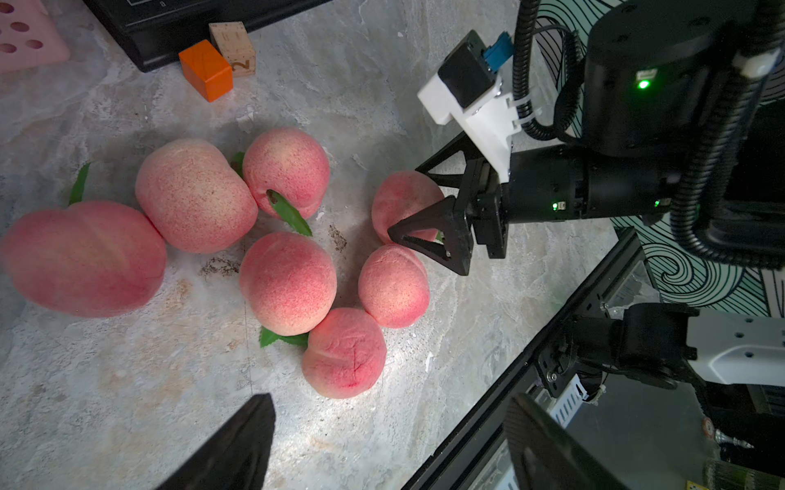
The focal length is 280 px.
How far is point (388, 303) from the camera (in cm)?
25.7
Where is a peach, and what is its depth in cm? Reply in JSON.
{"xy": [194, 198], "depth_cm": 19.5}
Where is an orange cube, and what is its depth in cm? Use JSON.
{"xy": [205, 67], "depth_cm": 24.5}
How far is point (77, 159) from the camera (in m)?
0.227
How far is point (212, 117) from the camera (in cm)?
27.3
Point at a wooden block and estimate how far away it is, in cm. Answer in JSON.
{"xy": [230, 38], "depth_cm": 25.6}
